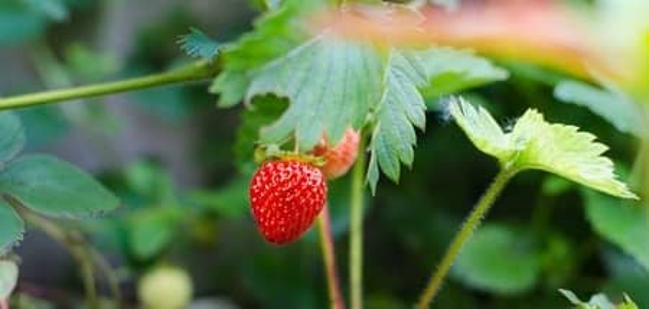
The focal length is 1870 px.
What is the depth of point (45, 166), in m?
0.420
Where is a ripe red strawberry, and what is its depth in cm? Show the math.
Location: (286, 198)
Opposite edges: (268, 240), (302, 162)
Span in pixels = sqrt((302 - 268)^2 + (240 - 162)^2) = 85 px
True span: about 1.8 cm
Depth = focal length * true span / span in pixels = 1870 * 1.8 / 85 = 39.6 cm
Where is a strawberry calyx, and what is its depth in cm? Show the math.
Location: (284, 155)
Opposite edges: (255, 152), (323, 160)
Span in pixels = sqrt((323 - 255)^2 + (160 - 152)^2) = 68 px
True span: about 1.5 cm
Depth = focal length * true span / span in pixels = 1870 * 1.5 / 68 = 41.2 cm
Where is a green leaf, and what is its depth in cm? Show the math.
Location: (541, 148)
Opposite edges: (450, 111), (636, 197)
Span in pixels = sqrt((636 - 450)^2 + (197 - 111)^2) = 205 px
True span: about 4.2 cm
Depth = focal length * true span / span in pixels = 1870 * 4.2 / 205 = 38.3 cm
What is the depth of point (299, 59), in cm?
39.8
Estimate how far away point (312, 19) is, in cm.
40.1
